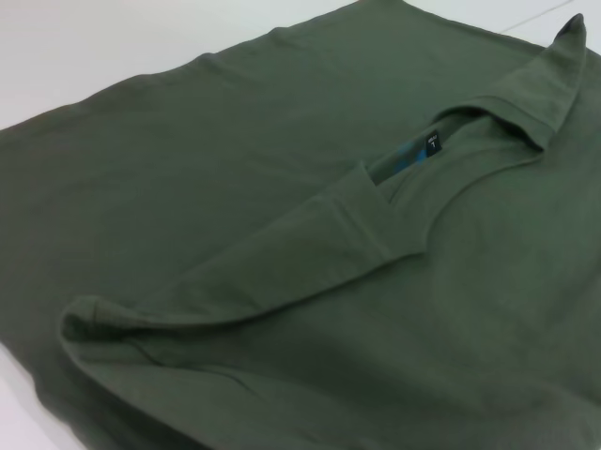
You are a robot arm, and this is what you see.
### How far away from the viewer does the black neck label sit? If something is missing from the image, reply 'None'.
40.7 centimetres.

### So how far away from us is the point at (160, 30) in this picture?
56.8 centimetres.

### I want to know how far the point at (32, 152) is from the point at (527, 344).
34.4 centimetres.

